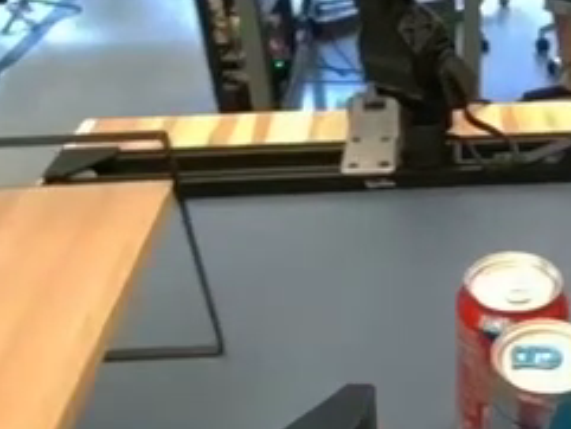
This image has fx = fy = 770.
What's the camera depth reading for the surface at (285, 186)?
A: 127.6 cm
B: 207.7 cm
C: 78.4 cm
C
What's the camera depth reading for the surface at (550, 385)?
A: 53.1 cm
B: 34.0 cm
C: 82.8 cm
B
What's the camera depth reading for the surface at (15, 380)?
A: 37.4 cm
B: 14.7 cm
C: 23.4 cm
A
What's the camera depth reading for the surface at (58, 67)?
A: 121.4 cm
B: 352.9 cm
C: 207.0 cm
B
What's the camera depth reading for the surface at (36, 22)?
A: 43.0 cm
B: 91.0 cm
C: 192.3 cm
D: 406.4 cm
D
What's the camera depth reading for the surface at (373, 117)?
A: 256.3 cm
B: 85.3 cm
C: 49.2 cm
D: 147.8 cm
B
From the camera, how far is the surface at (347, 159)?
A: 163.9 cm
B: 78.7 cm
B
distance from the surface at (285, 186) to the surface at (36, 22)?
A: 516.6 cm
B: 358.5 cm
B
